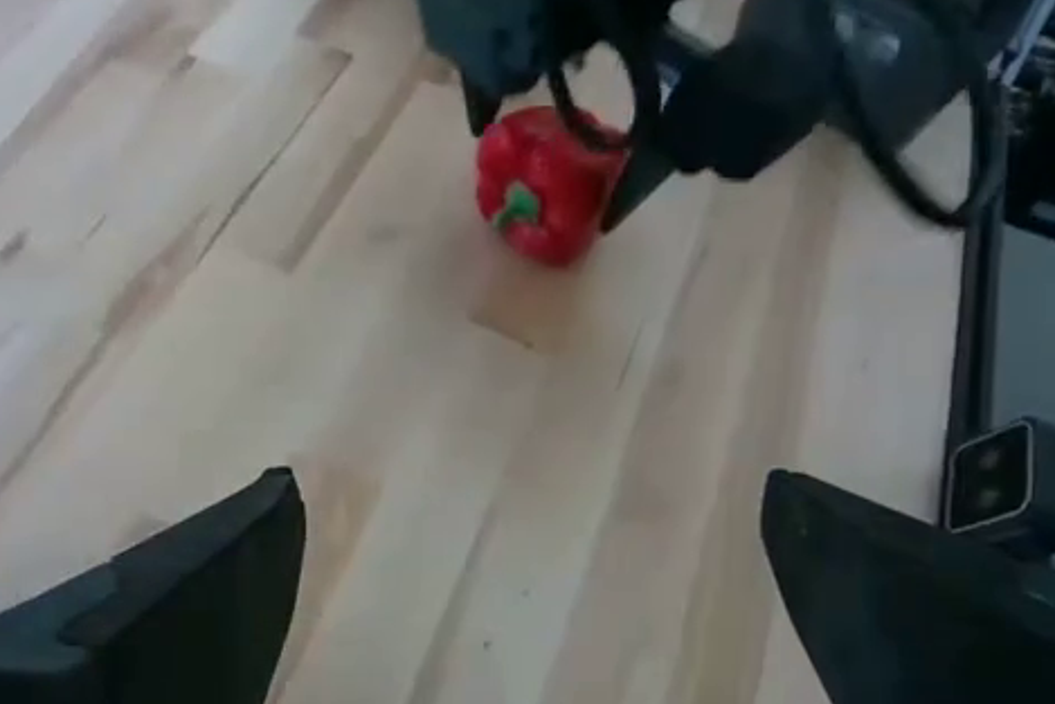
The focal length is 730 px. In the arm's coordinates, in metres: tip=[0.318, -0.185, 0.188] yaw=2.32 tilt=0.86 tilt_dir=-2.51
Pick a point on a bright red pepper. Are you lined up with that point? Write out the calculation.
Bright red pepper: at (543, 178)
Spot straight below the gripper: (428, 666)
Gap right in the image: about 0.040 m
Gap up in the image: about 0.199 m
Image right, in the arm's axes = (cos(yaw), sin(yaw)) = (cos(2.32), sin(2.32)) = (-0.681, 0.732)
Image up, in the arm's axes = (-sin(yaw), cos(yaw)) = (-0.732, -0.681)
Move = gap right * image right + gap up * image up = 0.040 * (-0.681, 0.732) + 0.199 * (-0.732, -0.681) = (-0.173, -0.106) m
Goal = tip + move = (0.318, -0.185) + (-0.173, -0.106) = (0.145, -0.291) m
Length of the move = sqrt((-0.173)^2 + (-0.106)^2) = 0.203 m
Lined up (within 0.02 m)? 0.203 >= 0.02, so no
